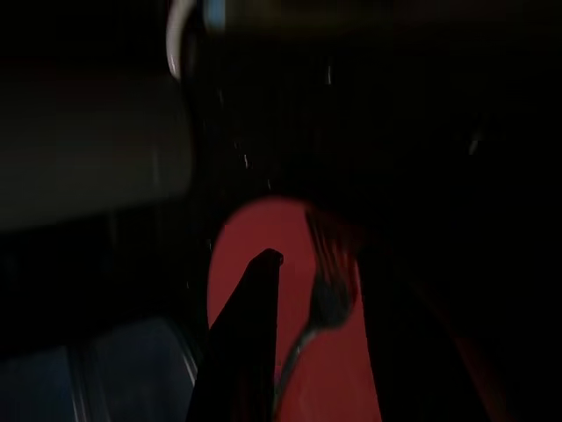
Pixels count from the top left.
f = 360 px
Of pixel (190,338) and the fork @ (320,294), which is a longer way from the camera?
[1] the fork @ (320,294)
[2] pixel (190,338)
2
Say whether pixel (232,151) sits closer to the lens than pixel (248,210) does.
[1] Yes
[2] No
2
In this picture, how far from the camera is pixel (266,168)?
[1] 0.101 m
[2] 0.049 m
[3] 0.024 m
[4] 0.208 m
4
Say the depth of pixel (191,71).
[1] 0.477 m
[2] 0.271 m
2
Check whether pixel (11,112) lies at a greater depth than pixel (168,367).
[1] No
[2] Yes
1
Between pixel (232,151) and pixel (191,71), what's the distance?
[1] 0.177 m
[2] 0.081 m
2
What's the straight distance from the fork @ (320,294) over to pixel (168,367)?
[1] 0.482 m
[2] 0.276 m
2
